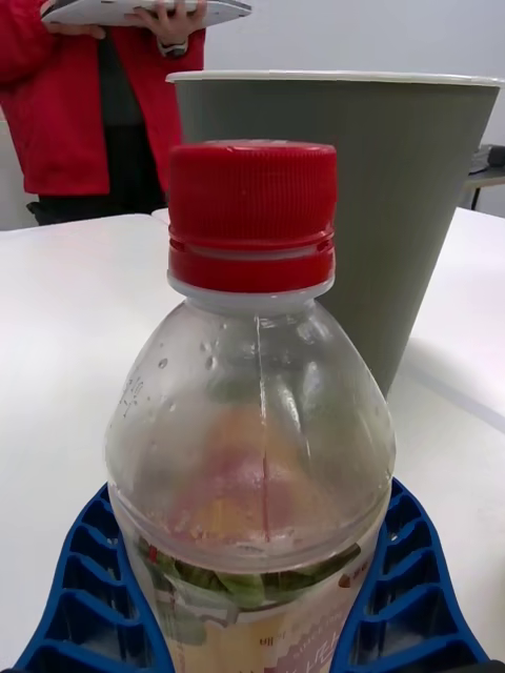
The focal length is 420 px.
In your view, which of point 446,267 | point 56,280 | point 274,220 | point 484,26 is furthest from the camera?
point 484,26

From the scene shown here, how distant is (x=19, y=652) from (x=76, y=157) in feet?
2.89

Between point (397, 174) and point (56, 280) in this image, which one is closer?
point (397, 174)

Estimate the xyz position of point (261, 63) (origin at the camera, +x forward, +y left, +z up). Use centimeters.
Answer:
(161.0, -5.2, 108.9)

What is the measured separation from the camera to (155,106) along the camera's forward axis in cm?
86.9

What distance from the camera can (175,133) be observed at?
2.964 feet

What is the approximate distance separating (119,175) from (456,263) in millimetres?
705

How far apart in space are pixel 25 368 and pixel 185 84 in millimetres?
281

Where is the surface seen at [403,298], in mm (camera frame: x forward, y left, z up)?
(265, -100, 27)

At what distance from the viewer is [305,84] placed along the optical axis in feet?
0.59

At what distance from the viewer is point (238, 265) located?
0.266 feet

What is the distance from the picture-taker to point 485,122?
226 mm

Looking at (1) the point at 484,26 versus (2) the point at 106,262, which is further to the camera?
(1) the point at 484,26

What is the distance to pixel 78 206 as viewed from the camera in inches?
35.49

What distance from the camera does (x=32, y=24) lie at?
2.380ft

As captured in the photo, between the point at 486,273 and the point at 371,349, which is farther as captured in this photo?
the point at 486,273

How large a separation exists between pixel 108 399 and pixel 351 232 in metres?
0.24

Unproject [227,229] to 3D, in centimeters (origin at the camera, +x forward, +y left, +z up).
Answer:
(7.9, 0.4, 2.1)

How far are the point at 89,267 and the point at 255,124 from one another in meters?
0.45

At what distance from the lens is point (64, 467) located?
0.28 metres

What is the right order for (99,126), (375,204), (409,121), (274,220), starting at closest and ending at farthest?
(274,220), (409,121), (375,204), (99,126)

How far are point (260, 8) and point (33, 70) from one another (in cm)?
115.6

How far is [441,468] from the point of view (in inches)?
11.30
